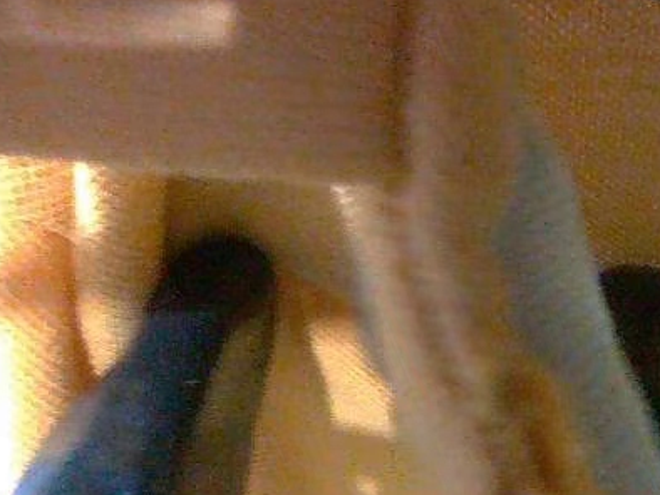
Prompt: The spot at 349,328 and the spot at 496,428: distance, in inches?
Response: 1.3 in

Prompt: In three-dimensional space, how far apart are the spot at 25,350 and the spot at 543,443, in inches?
Response: 2.4 in

Prompt: If I'm looking through this camera, how far away is the spot at 81,271, in inches?
Response: 3.2 in

Prompt: Under 5 in from the camera, the spot at 602,56? Yes or no?
Response: Yes

Prompt: What's the range from the camera to the spot at 349,328, in inches?
Response: 3.7 in

